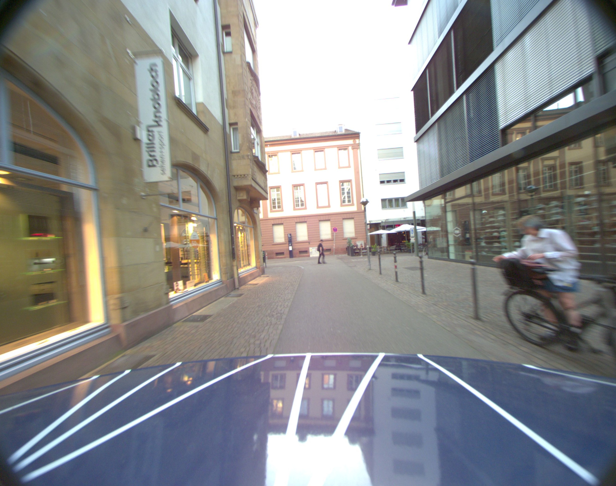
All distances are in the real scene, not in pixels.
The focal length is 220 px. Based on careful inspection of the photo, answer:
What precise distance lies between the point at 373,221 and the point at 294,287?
18.5 metres

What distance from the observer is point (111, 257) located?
128 inches

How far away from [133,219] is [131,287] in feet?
3.79

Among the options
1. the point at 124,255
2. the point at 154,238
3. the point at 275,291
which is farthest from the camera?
the point at 275,291

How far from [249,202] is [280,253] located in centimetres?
1530

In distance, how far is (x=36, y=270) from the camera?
7522mm

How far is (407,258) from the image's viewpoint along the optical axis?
16.2m

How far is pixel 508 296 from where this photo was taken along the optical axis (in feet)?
9.93

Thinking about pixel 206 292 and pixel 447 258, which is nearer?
pixel 206 292

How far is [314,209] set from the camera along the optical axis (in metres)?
24.8

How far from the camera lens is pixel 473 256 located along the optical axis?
9.99 metres

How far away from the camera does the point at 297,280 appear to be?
10074 mm

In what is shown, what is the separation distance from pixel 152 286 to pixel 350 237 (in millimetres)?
22153

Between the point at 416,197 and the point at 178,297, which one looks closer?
the point at 178,297

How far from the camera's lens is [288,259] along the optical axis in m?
24.1

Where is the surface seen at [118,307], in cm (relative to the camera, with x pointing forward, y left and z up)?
(333, 293, -96)

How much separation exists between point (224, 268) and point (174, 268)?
6.04ft

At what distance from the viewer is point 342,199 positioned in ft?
81.8

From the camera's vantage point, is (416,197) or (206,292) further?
(416,197)

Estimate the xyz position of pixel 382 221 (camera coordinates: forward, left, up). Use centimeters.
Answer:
(2461, -832, 278)

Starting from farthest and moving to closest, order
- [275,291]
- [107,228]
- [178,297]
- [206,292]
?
1. [275,291]
2. [206,292]
3. [178,297]
4. [107,228]

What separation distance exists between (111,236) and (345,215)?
2286 cm

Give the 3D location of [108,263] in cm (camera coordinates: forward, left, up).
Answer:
(322, 299, -26)
